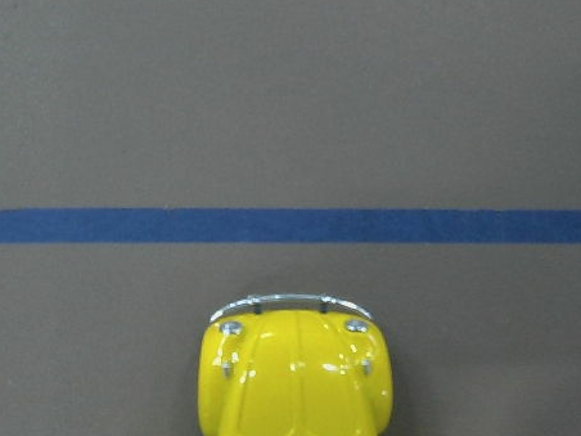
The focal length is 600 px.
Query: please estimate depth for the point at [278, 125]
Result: about 0.178 m
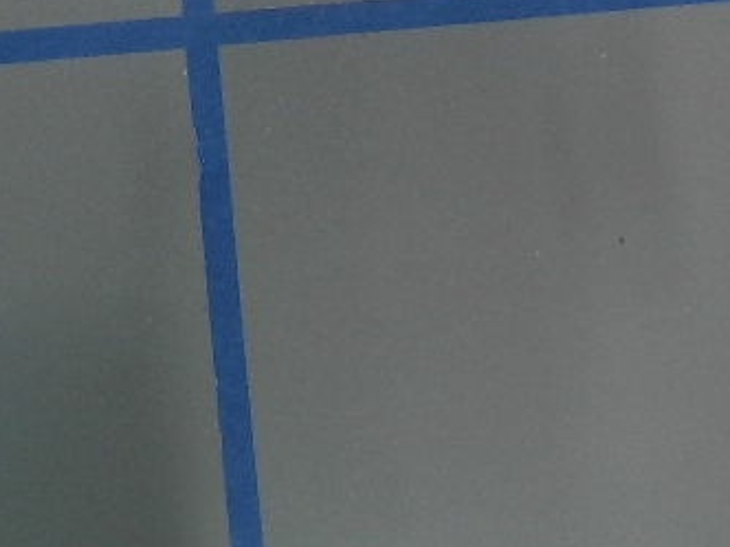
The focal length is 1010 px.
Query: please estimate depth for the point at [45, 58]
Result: about 0.321 m
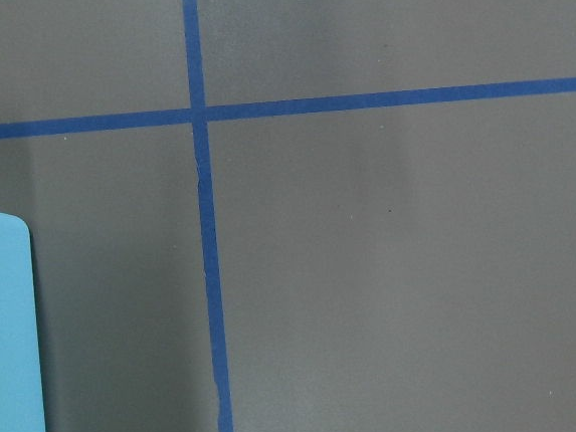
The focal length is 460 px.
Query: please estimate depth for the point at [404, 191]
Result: about 0.326 m
